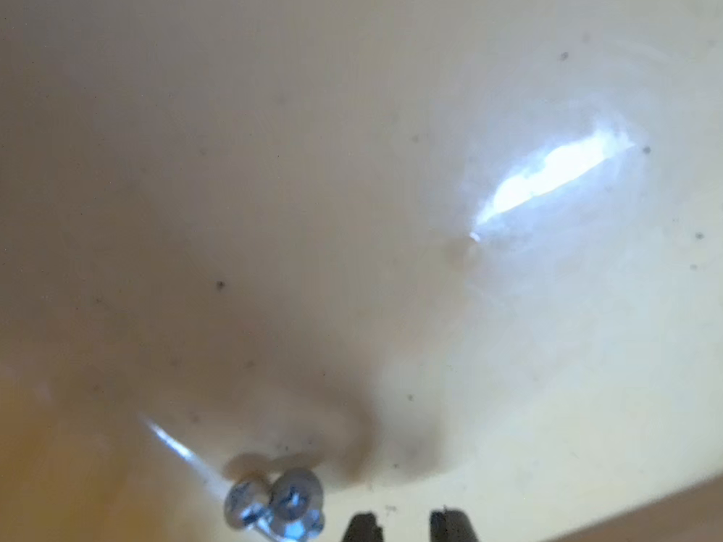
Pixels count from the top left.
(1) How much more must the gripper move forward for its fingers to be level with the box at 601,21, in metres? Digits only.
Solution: 0.007
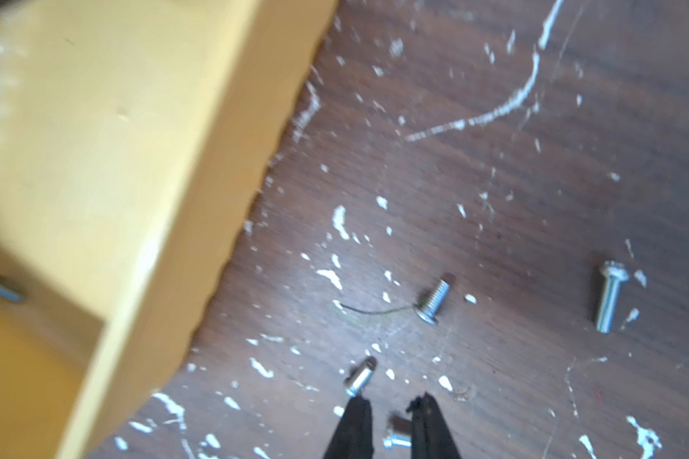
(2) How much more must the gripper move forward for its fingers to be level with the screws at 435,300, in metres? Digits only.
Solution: 0.054
